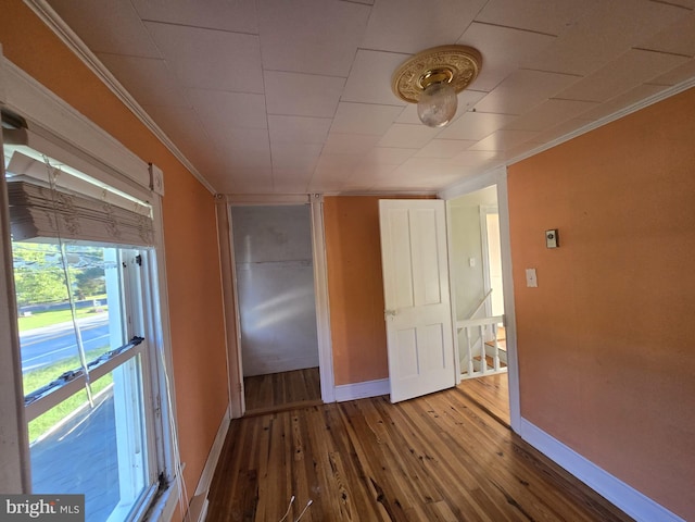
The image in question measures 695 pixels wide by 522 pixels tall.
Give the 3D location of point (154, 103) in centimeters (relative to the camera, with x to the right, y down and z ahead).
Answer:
(-79, -64, 111)

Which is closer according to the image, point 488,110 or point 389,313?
point 488,110

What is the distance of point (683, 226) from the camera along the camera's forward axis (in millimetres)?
1216

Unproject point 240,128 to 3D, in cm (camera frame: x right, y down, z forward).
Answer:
(-53, -66, 135)

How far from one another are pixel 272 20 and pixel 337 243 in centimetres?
214

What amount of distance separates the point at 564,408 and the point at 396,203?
79.5 inches

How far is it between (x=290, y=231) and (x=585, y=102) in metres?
3.10

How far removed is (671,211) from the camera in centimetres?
125

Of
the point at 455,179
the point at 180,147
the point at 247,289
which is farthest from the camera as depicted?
the point at 247,289

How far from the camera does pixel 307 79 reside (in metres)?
1.01

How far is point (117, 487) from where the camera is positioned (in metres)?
1.03

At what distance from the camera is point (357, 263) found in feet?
9.46

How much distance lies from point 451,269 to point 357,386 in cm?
159

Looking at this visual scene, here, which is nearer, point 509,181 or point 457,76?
point 457,76

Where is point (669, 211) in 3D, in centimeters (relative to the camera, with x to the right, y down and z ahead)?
(149, -23, 126)

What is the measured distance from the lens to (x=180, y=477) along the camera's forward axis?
4.25 feet

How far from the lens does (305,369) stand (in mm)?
3721

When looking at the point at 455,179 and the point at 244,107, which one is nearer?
the point at 244,107

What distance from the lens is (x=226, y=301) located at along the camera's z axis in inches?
104

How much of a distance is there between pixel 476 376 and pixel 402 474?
178 cm

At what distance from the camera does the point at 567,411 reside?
177cm

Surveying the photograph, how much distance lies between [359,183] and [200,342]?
1.80m

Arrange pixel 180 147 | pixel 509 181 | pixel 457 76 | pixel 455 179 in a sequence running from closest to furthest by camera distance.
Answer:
1. pixel 457 76
2. pixel 180 147
3. pixel 509 181
4. pixel 455 179
